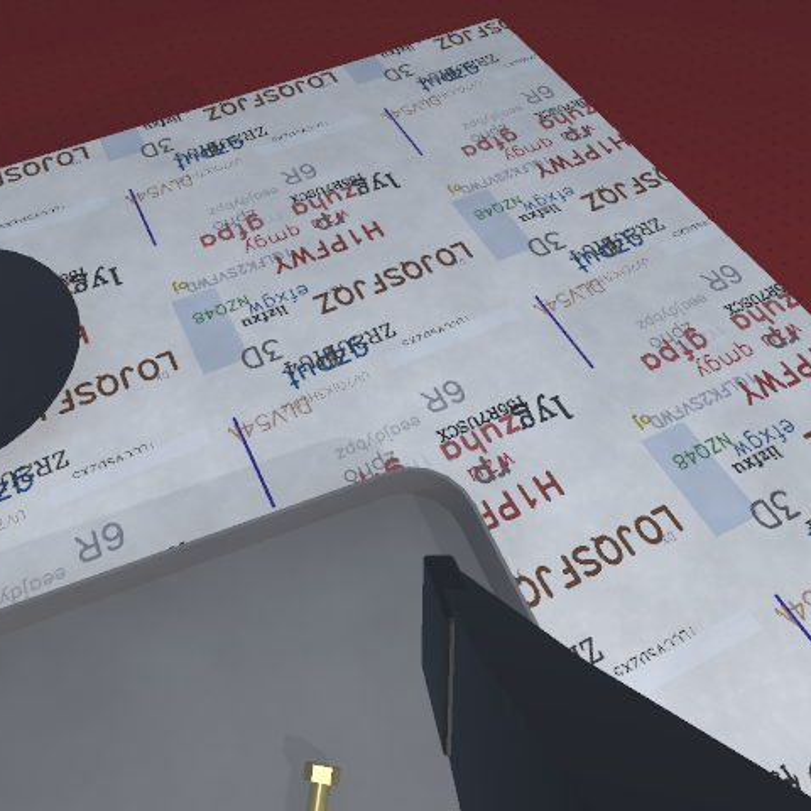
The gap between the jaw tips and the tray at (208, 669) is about 26.2 cm.
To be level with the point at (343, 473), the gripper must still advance 29.3 cm.
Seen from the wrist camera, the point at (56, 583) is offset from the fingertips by 12.9 cm to the left.
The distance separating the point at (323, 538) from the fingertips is 27.8 cm.
